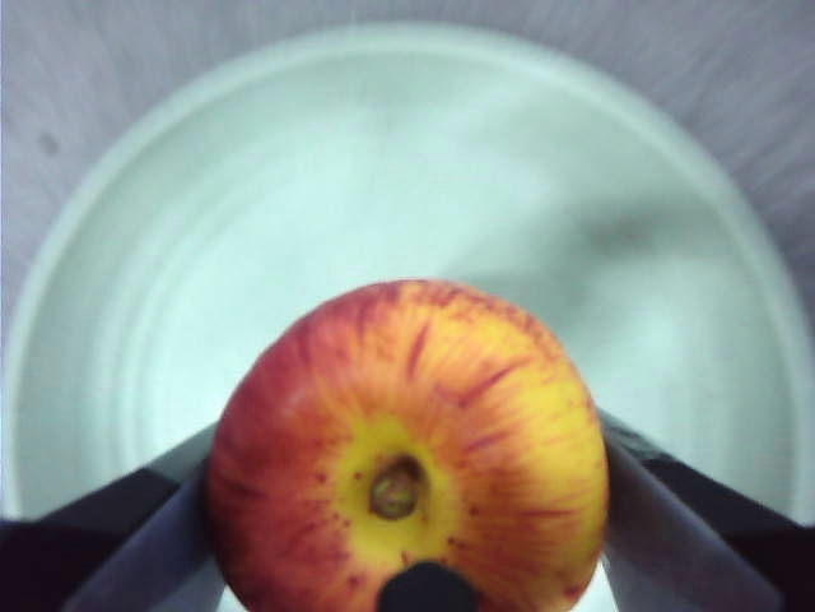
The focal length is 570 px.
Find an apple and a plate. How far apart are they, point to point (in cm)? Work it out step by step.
Apple: at (408, 446), depth ≈ 8.8 cm
Plate: at (382, 166), depth ≈ 18.1 cm
Difference across the image ≈ 6.6 cm
Depth difference = 18.1 − 8.8 = 9.3 cm
Distance = √(difference across the image² + depth difference²) = √(6.6² + 9.3²) = 11.4 cm
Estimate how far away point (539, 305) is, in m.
0.17
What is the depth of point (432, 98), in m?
0.18
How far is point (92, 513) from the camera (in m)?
0.08
